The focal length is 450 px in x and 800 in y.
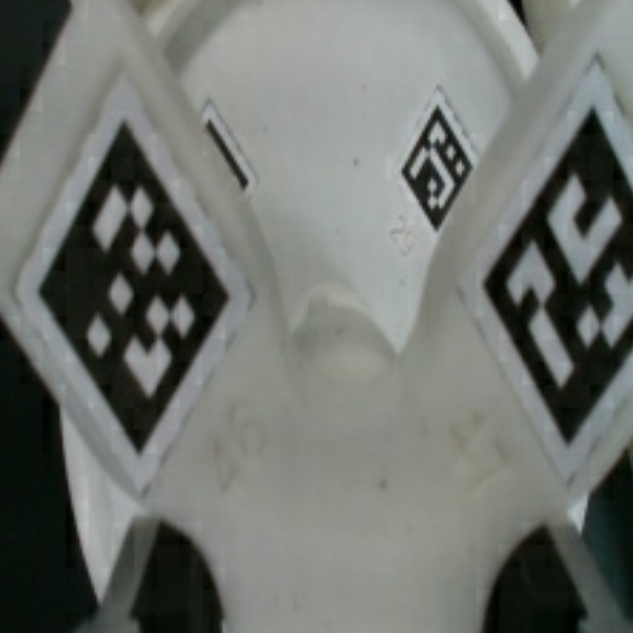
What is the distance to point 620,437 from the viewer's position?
0.07 meters

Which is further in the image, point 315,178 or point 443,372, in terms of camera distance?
point 315,178

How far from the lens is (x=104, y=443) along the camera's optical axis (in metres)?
0.07

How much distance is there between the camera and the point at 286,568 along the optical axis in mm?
67

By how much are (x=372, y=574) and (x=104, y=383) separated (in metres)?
0.04

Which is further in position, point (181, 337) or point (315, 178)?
point (315, 178)

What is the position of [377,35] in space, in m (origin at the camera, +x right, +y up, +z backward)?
(0.023, 0.059, -0.169)

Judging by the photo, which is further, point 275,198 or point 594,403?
point 275,198

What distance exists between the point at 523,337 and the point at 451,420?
12mm

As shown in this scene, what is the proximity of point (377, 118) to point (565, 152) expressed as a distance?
4.44 inches

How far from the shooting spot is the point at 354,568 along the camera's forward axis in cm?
6.7

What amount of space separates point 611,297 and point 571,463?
0.01 meters

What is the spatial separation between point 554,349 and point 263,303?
42mm

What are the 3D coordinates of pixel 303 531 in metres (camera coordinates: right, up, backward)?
(-0.002, -0.018, -0.066)

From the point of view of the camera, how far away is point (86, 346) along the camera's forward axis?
0.06m

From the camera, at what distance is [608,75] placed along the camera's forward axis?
0.204 ft

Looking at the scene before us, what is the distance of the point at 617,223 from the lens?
64mm

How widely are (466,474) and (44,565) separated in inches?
7.28

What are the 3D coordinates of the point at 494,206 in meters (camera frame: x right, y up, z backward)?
(0.025, 0.009, -0.063)

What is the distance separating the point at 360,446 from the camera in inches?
2.57

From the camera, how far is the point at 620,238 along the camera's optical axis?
64 mm
